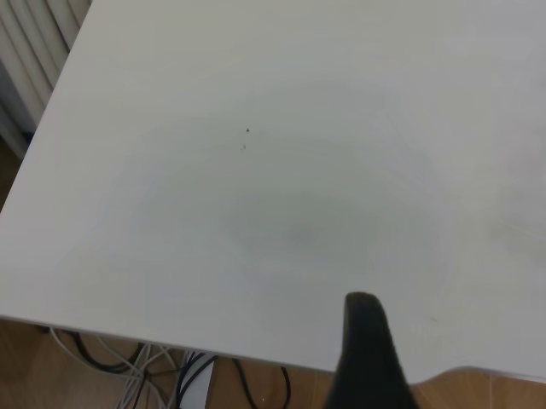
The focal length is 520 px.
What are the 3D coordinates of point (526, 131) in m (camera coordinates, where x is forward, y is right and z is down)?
(0.577, 0.271, -0.087)

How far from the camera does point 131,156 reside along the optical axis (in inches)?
21.90

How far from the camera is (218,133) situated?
570mm

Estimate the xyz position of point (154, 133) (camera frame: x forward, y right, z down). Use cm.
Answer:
(56.9, -13.4, -8.4)

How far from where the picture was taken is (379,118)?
1.908 feet

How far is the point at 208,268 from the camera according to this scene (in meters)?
0.505

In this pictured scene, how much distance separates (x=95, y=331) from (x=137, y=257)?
77mm

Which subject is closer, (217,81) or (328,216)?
(328,216)

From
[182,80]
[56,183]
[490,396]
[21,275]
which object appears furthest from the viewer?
[490,396]

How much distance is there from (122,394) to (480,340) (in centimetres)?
137.8

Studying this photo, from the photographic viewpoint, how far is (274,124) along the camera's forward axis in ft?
1.889

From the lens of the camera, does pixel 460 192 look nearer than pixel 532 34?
Yes

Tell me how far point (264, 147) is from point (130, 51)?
0.205m

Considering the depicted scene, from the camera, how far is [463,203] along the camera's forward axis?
1.769 ft

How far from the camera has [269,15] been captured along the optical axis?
642mm

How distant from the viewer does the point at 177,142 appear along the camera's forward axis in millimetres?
564

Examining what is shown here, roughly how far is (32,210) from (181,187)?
0.485ft

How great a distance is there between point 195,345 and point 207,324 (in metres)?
0.021

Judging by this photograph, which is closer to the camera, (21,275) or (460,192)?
(21,275)

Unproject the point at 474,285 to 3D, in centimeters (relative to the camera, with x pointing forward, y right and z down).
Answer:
(50.3, 18.7, 7.1)

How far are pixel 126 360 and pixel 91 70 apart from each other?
1.248 meters

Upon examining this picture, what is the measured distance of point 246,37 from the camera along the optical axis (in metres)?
0.628

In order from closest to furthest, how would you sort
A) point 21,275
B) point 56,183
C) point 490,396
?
point 21,275, point 56,183, point 490,396
